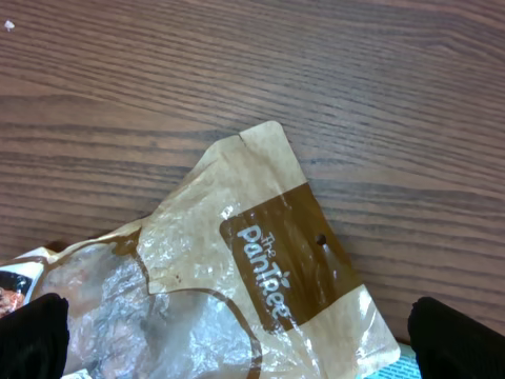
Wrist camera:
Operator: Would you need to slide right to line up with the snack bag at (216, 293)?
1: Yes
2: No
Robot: 2
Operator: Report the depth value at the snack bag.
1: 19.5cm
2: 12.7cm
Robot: 1
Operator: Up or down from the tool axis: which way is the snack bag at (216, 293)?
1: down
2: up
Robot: 1
